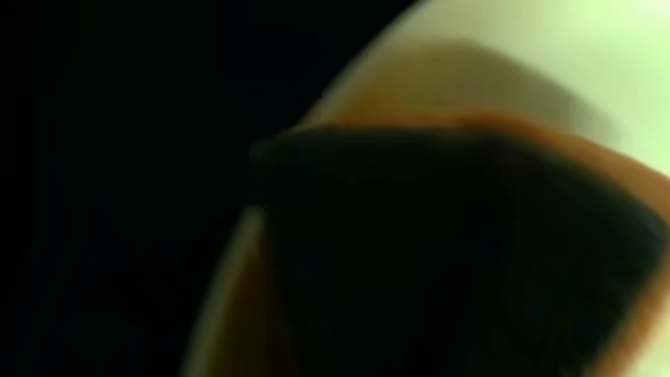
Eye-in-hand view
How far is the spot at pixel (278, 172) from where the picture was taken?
4.0 inches

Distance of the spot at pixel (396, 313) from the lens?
3.7 inches

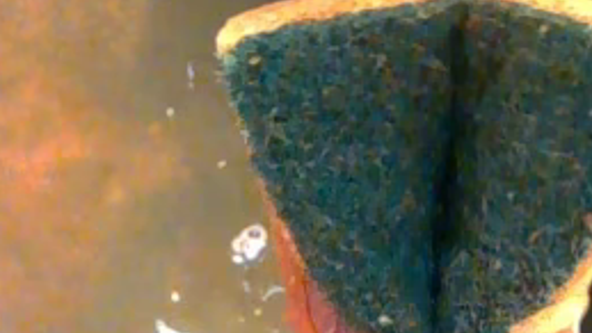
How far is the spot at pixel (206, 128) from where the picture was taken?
7.6 inches

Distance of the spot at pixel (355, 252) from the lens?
3.3 inches

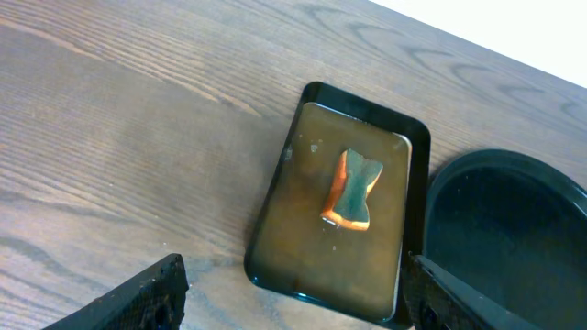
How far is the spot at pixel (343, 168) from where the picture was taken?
14.6 inches

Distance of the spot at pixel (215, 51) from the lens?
17.3 inches

